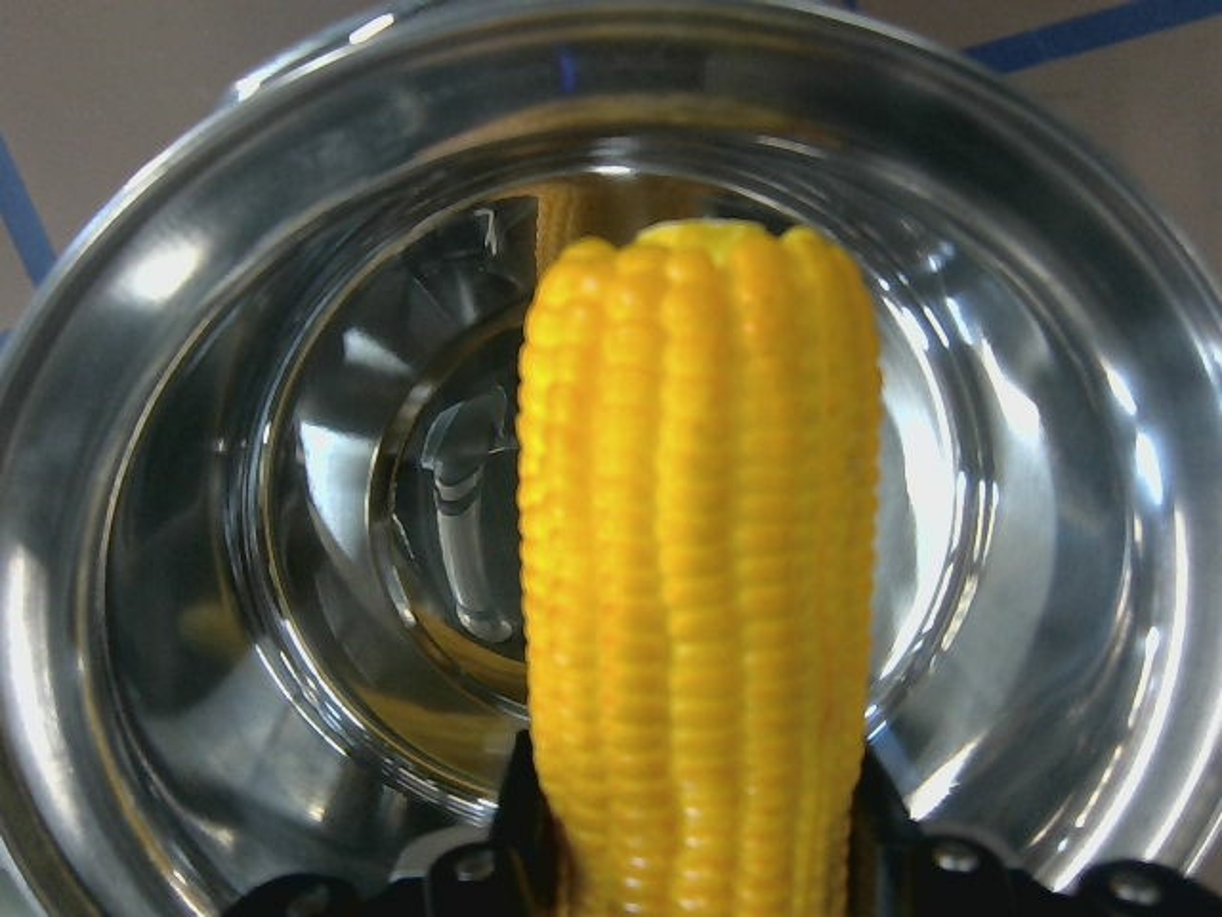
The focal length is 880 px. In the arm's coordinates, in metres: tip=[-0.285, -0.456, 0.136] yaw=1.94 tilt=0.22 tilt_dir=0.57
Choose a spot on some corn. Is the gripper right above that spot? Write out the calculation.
Corn: at (701, 402)
Where the gripper would land: (676, 735)
Error right in the image ≈ -0.003 m
Error up in the image ≈ 0.078 m
Image right, in the arm's axes = (cos(yaw), sin(yaw)) = (cos(1.94), sin(1.94)) = (-0.361, 0.933)
Image up, in the arm's axes = (-sin(yaw), cos(yaw)) = (-0.933, -0.361)
Move = error right × image right + error up × image up = -0.003 × (-0.361, 0.933) + 0.078 × (-0.933, -0.361) = (-0.072, -0.031) m
New position = tip + move = (-0.285, -0.456) + (-0.072, -0.031) = (-0.357, -0.487) m
Length of the move = √((-0.072)² + (-0.031)²) = 0.078 m
Lined up (within 0.02 m)? 0.078 ≥ 0.02, so no
